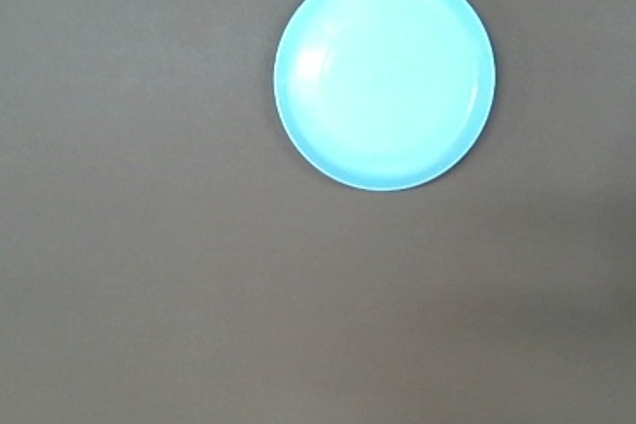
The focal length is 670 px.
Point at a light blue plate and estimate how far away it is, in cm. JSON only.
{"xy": [384, 59], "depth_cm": 56.6}
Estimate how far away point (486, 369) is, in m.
0.613
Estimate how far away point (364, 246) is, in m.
0.601
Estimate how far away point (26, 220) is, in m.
0.618
